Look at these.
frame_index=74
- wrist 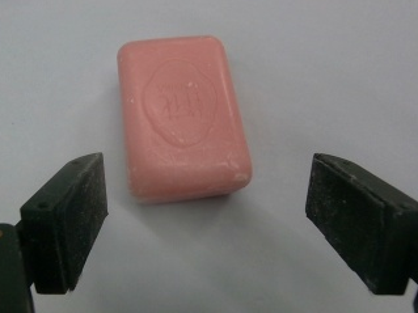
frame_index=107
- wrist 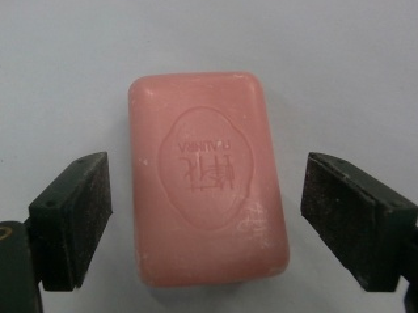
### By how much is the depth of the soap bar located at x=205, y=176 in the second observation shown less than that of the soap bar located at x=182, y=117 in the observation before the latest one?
24 millimeters

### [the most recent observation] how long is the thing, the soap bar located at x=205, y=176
73 millimeters

